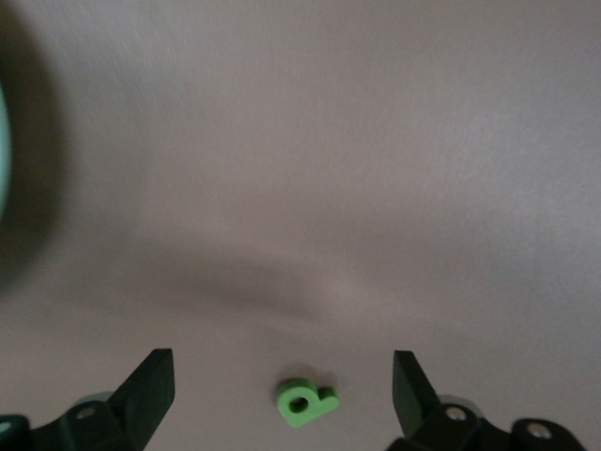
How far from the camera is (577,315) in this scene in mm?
209

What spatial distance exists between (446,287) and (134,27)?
0.20 m

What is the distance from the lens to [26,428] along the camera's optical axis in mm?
101

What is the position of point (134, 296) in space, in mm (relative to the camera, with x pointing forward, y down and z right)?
(202, 38, -88)

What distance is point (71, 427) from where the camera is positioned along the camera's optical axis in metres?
0.10

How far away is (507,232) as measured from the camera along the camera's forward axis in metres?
0.20

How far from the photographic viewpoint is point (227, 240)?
195mm

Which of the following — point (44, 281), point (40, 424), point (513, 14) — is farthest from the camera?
point (40, 424)

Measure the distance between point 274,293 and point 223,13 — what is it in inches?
5.41

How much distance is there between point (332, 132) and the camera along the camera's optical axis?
0.603 feet

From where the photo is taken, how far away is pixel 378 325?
0.684 ft

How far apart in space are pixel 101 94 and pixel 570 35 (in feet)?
0.72

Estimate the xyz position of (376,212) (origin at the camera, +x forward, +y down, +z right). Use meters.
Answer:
(0.193, -0.006, 0.039)

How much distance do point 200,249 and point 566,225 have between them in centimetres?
19.3

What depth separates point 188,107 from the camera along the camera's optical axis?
0.18 m

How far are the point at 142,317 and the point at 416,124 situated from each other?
174mm

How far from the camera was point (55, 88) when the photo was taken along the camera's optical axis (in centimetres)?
17.6

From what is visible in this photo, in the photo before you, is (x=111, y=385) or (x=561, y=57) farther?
(x=111, y=385)

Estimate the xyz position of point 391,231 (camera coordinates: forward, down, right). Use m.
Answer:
(0.196, 0.003, 0.047)

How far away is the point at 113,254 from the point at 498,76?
210mm

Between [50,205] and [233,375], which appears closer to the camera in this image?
[50,205]

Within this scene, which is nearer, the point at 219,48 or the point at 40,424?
the point at 219,48

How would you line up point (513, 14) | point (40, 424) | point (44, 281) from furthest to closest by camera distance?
point (40, 424), point (44, 281), point (513, 14)
